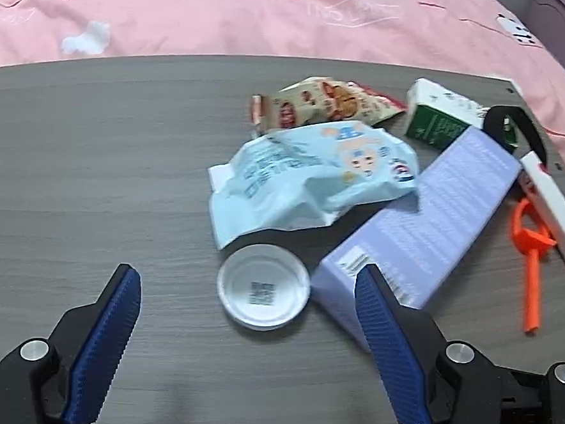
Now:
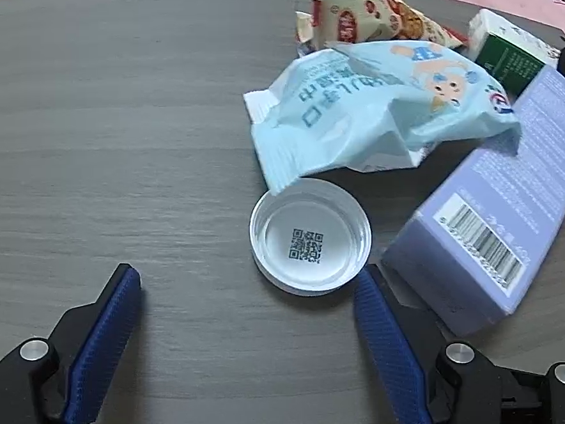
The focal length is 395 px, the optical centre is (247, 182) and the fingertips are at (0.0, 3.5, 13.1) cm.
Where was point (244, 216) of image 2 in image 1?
[208, 263]
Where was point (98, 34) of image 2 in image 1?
[95, 114]
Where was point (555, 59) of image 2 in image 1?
[482, 119]
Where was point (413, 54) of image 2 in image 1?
[339, 134]
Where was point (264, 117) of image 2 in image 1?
[221, 188]
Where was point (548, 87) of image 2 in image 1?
[466, 148]
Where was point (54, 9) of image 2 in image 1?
[55, 86]
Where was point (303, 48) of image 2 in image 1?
[256, 129]
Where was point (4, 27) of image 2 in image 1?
[15, 101]
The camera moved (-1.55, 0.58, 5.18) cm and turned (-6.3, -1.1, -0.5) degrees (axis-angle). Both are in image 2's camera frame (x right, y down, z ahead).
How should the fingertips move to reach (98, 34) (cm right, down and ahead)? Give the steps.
In image 1: (95, 114)
Lens distortion: too large to triangulate
Estimated depth ~ 19.5 cm
Right of the camera ~ -8.2 cm
Down from the camera ~ -8.1 cm
From the fingertips = (right, down, depth) - fingertips = (-8.2, -8.1, 19.5) - (0.0, 3.5, 13.1) = (-8.2, -11.6, 6.4) cm
Between the fingers? no
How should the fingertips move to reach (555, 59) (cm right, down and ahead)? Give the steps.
In image 1: (482, 119)
Lens distortion: too large to triangulate
Estimated depth ~ 17.4 cm
Right of the camera ~ 18.5 cm
Down from the camera ~ -7.4 cm
From the fingertips = (right, down, depth) - fingertips = (18.5, -7.4, 17.4) - (0.0, 3.5, 13.1) = (18.5, -10.9, 4.3) cm
Between the fingers? no
